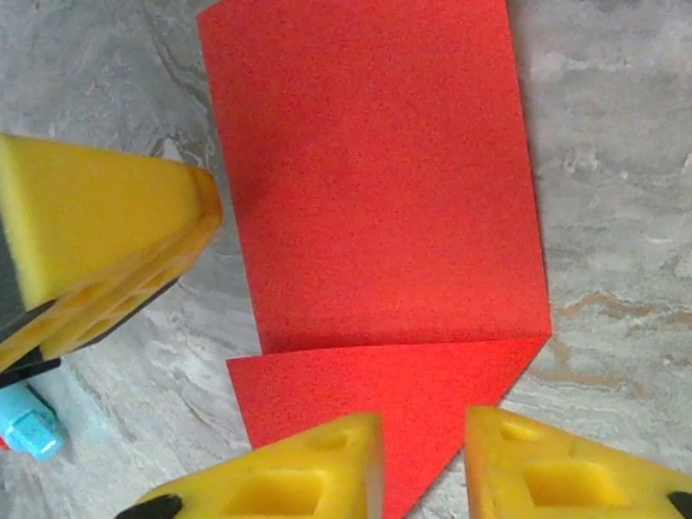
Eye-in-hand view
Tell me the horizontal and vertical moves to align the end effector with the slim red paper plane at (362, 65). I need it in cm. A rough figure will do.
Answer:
2 centimetres to the left; 5 centimetres up
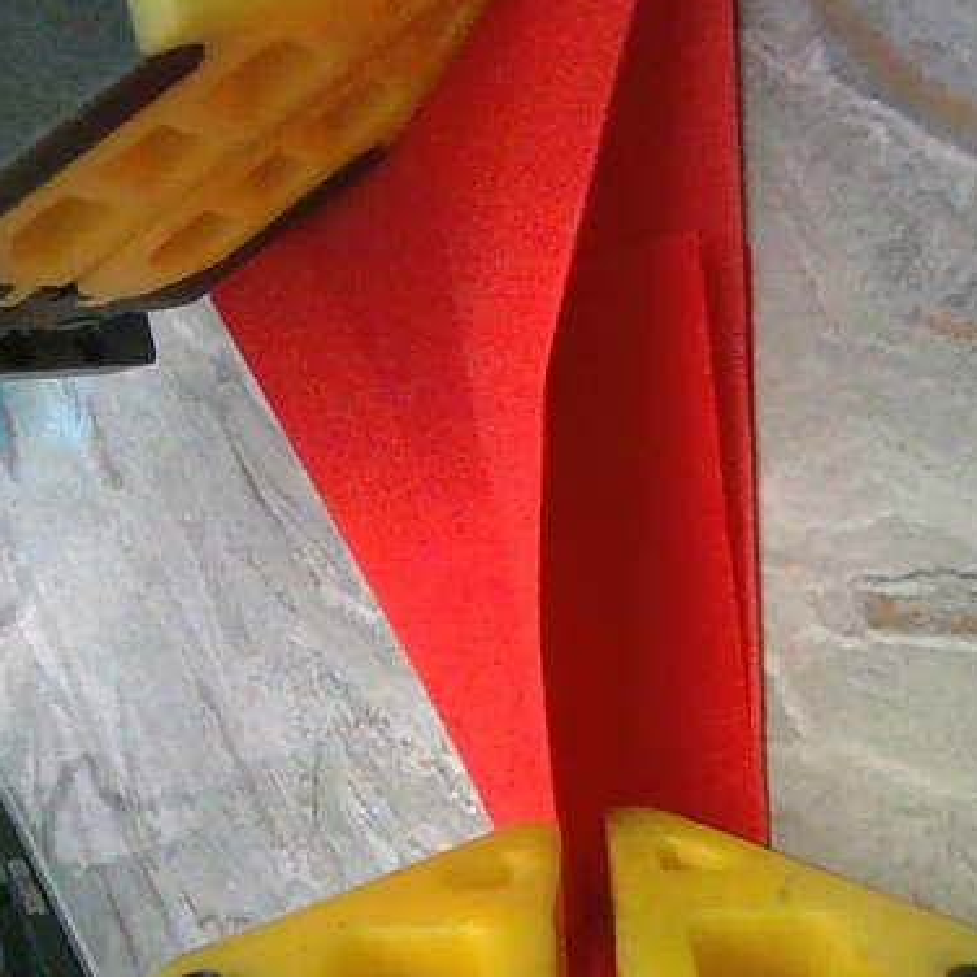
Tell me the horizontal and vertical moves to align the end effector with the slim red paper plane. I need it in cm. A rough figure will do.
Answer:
1 centimetre to the left; 4 centimetres up
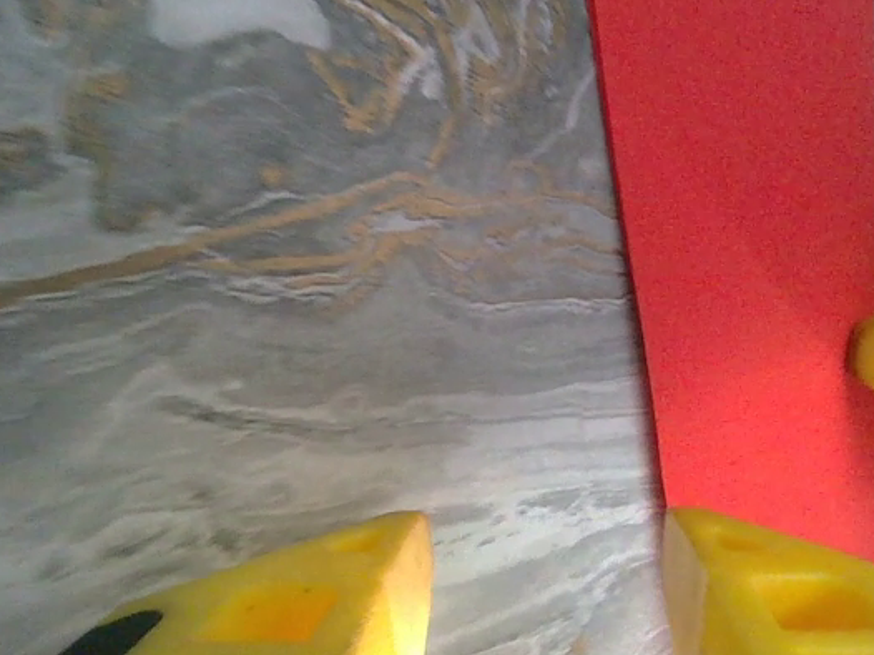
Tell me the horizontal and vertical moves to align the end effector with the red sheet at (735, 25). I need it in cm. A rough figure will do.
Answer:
4 centimetres to the right; 6 centimetres up
